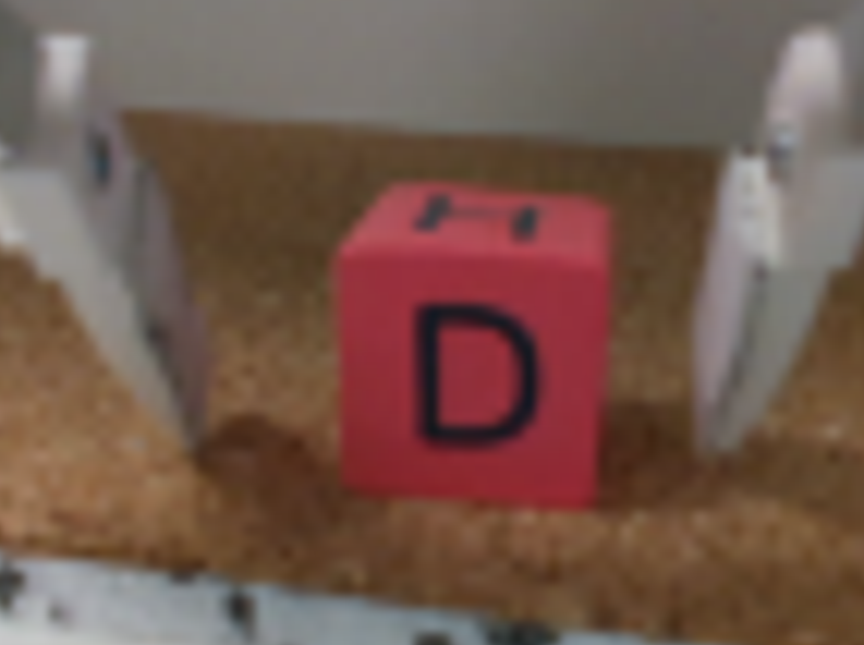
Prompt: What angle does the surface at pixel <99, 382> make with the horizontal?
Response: approx. 0 deg

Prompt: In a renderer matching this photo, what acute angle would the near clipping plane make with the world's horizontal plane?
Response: approx. 71 deg

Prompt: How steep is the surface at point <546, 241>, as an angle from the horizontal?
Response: approx. 2 deg

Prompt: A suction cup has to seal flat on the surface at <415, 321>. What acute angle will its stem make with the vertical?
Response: approx. 89 deg

